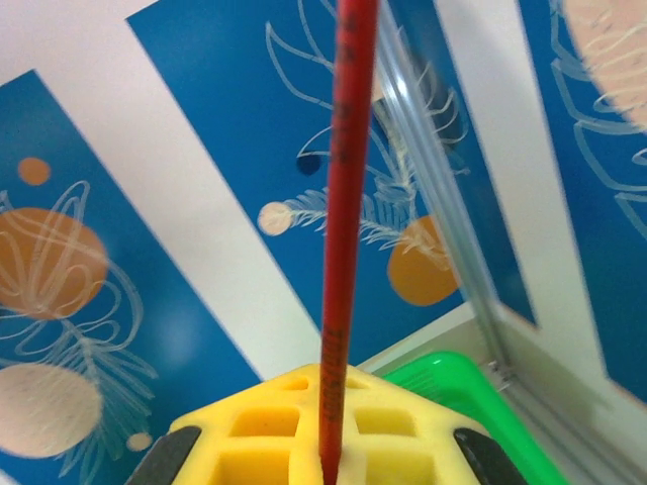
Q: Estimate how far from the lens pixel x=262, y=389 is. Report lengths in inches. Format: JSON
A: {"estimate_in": 3.1}
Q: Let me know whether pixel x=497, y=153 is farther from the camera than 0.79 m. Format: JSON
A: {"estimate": false}
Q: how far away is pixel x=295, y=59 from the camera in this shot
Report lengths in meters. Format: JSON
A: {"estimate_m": 0.525}
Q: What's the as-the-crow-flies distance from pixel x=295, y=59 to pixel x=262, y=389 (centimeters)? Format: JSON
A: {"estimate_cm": 52.4}
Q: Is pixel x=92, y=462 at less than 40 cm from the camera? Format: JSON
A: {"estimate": false}
